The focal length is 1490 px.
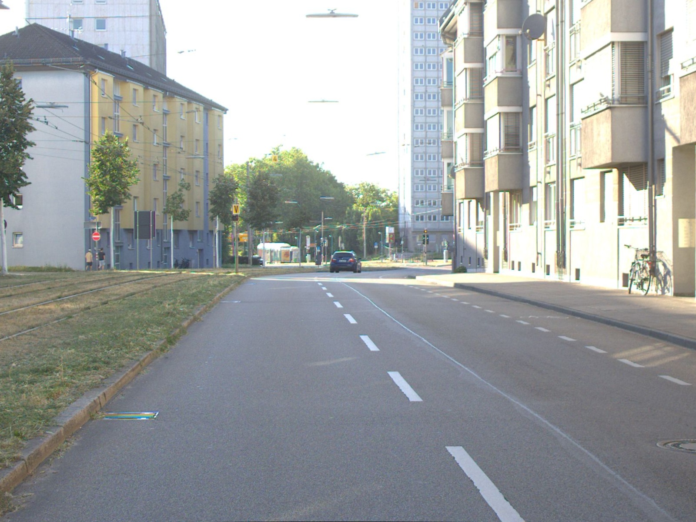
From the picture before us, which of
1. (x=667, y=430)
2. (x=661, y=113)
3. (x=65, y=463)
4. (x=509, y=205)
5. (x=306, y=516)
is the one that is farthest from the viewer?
(x=509, y=205)

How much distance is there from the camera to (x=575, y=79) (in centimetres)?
4438

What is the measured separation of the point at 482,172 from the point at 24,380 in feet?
163

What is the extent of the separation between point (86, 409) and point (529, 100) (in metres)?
42.0

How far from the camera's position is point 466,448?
10.6 meters

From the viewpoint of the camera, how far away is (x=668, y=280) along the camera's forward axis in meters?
33.1

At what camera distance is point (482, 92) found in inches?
2482

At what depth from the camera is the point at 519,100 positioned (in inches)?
2070

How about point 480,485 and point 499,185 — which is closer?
point 480,485

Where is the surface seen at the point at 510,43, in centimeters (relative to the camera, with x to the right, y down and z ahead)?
(577, -765, 5290)

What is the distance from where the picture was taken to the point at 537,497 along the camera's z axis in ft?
28.3

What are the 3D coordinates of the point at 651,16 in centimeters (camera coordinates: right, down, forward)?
(686, -548, 3370)

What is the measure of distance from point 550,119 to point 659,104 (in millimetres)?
15375

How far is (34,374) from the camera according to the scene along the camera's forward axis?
47.8 feet

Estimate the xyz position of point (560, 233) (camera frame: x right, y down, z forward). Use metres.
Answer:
(6.78, -0.88, 47.75)

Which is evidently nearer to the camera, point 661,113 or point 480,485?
point 480,485

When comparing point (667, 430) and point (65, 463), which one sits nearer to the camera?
point (65, 463)

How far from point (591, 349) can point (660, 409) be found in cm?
657

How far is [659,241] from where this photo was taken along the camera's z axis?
34037 mm

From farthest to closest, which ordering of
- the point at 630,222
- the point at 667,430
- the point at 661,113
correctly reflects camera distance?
the point at 630,222 > the point at 661,113 > the point at 667,430

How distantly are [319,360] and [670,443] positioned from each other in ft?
24.8

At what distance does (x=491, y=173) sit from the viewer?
6298 centimetres

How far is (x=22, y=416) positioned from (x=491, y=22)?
5376cm
